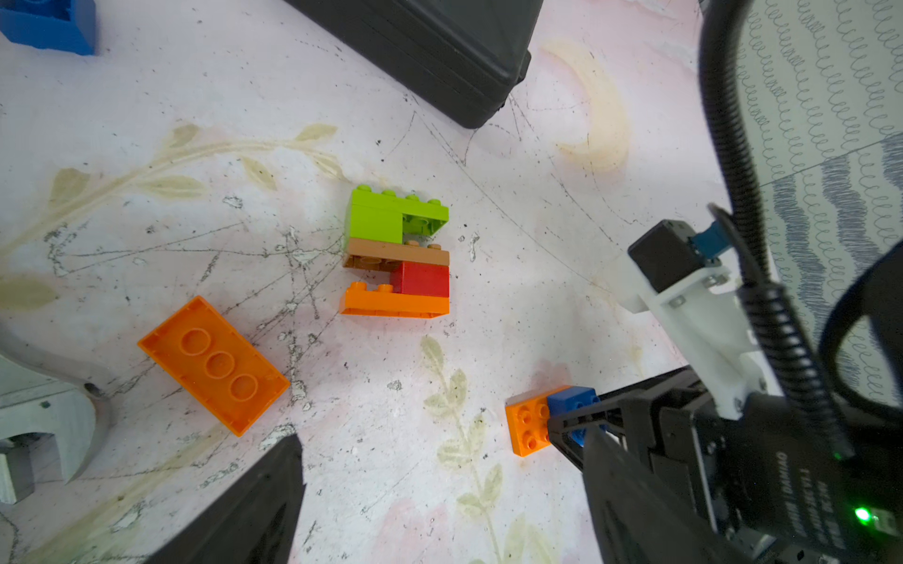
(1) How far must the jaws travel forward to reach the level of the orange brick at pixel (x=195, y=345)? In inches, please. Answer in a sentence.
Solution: The axial distance from the jaws to the orange brick at pixel (x=195, y=345) is 2.6in.
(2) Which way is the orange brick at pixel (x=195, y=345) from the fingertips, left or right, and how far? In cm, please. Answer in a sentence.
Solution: The left/right displacement of the orange brick at pixel (x=195, y=345) relative to the tool tip is 12.6cm to the left.
